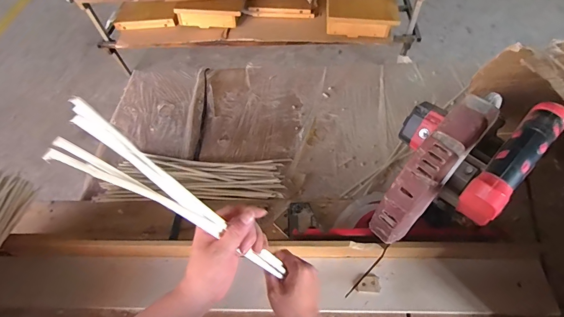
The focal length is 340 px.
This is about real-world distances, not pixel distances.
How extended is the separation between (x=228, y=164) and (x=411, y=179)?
616mm

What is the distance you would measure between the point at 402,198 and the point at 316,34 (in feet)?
6.343

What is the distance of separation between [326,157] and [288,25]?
1.464 meters

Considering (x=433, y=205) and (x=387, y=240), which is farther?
(x=433, y=205)

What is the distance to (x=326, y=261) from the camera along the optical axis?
0.635m

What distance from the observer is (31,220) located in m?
0.847

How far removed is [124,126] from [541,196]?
1192mm

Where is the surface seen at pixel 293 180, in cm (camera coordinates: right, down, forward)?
(3.2, 5.9, 92.5)

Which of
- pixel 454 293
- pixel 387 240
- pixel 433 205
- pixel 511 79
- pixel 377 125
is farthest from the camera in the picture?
pixel 377 125

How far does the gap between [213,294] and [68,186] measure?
1.796 meters

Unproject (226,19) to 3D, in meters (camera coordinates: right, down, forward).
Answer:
(-0.335, -0.847, 2.044)

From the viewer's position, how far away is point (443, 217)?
701mm

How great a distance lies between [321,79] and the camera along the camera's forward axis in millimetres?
1176

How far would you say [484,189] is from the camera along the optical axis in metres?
0.337

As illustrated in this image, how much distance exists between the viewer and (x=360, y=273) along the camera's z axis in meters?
0.630

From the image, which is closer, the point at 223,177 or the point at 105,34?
the point at 223,177

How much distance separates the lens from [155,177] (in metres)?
0.351

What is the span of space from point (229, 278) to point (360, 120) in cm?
75.3

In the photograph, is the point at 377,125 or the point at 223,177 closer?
the point at 223,177

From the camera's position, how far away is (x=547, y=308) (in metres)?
0.583

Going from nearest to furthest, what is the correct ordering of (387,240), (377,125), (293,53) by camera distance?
1. (387,240)
2. (377,125)
3. (293,53)

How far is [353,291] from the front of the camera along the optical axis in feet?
2.015

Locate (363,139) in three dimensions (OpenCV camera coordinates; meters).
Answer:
(0.245, -0.056, 1.004)
